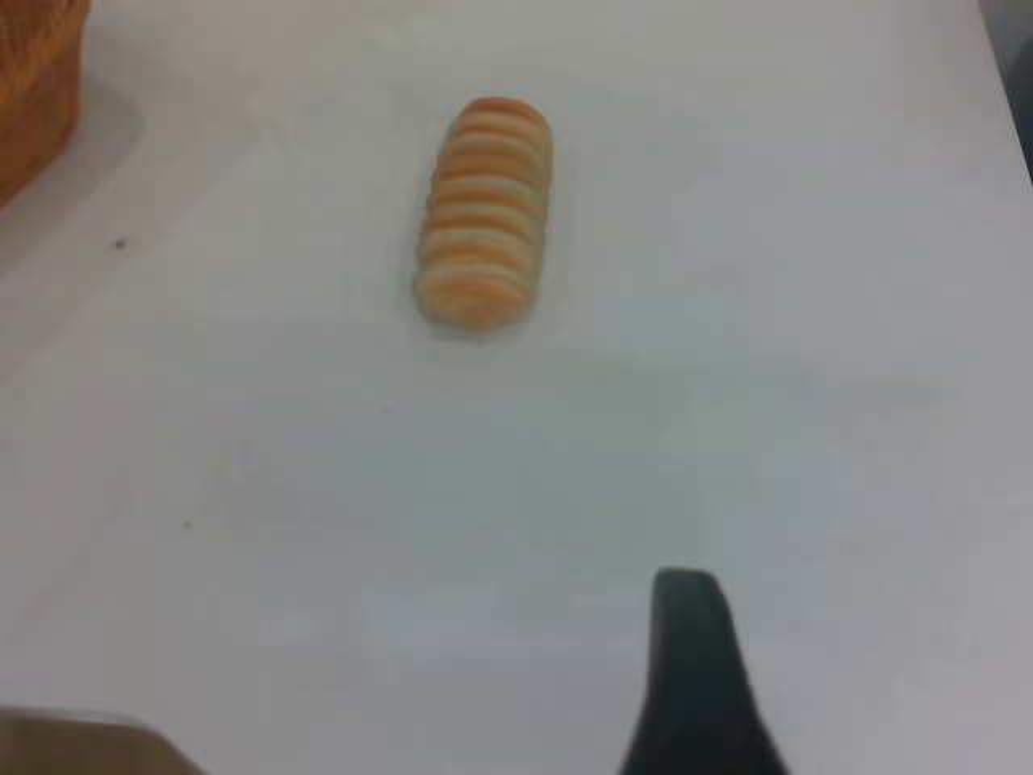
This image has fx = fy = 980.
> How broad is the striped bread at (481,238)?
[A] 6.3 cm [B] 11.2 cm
A
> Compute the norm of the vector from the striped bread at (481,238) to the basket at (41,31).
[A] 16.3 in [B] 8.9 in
B
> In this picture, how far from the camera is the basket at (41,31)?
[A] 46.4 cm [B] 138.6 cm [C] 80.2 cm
A
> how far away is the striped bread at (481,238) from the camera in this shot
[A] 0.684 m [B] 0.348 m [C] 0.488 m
C
